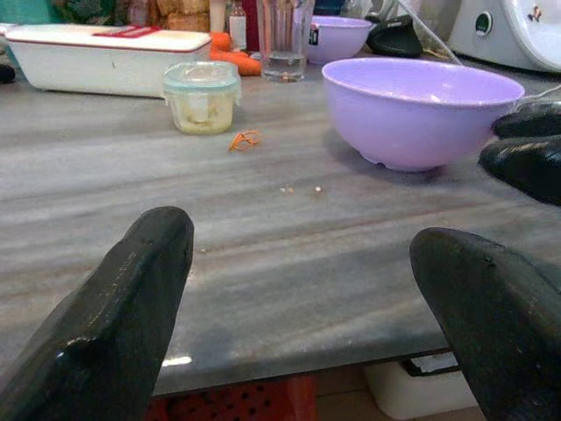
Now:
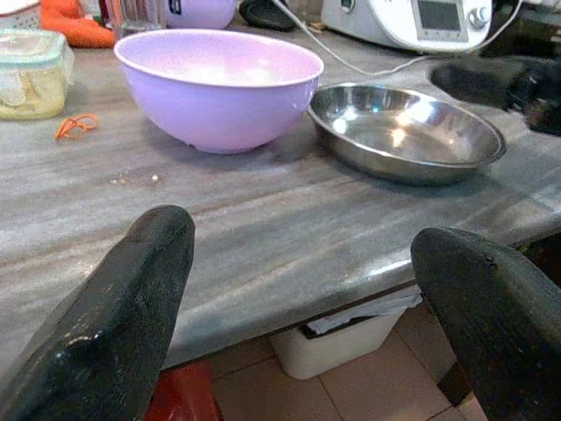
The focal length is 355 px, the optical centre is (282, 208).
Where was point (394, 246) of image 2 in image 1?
out of view
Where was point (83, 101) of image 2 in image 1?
[244, 120]
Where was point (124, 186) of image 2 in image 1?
[292, 194]
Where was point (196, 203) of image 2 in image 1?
[359, 215]
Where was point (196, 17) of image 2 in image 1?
[331, 46]
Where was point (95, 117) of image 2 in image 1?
[256, 133]
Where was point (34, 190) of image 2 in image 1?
[220, 192]
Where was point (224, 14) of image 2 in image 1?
[355, 44]
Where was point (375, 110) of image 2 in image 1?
hidden
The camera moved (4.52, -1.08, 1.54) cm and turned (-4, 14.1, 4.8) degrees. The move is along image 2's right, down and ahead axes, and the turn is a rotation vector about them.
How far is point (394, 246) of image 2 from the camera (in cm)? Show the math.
Match in image 1: out of view, so can't triangulate
Depth by eye ≈ 20.9 cm
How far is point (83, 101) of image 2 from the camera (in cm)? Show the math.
Match in image 1: (244, 120)
Lens distortion: small
Without the rotation = (244, 120) rotated by (4, -14.1, -4.8) degrees = (140, 94)
Parallax in x = 140 - 83 = 57 px
Pixels from centre = 140 - 282 = -142 px
Depth = (focal length * move right - pixels from centre * move ahead) / parallax = (355 * 4.52 - (-142) * 1.54) / 57 = (1604.6 - (-218.68)) / 57 = 1823.28 / 57 = 32.0 cm
